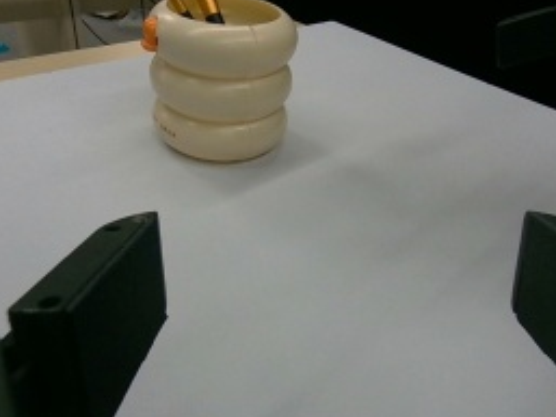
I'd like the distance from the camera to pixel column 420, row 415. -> I'd say 211 millimeters.
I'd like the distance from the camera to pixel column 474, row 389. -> I'd say 224 millimeters.
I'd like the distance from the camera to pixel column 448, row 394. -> I'd say 221 millimeters.
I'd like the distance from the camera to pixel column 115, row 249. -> I'd say 83 millimeters.
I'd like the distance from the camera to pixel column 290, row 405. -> I'd say 210 millimeters.
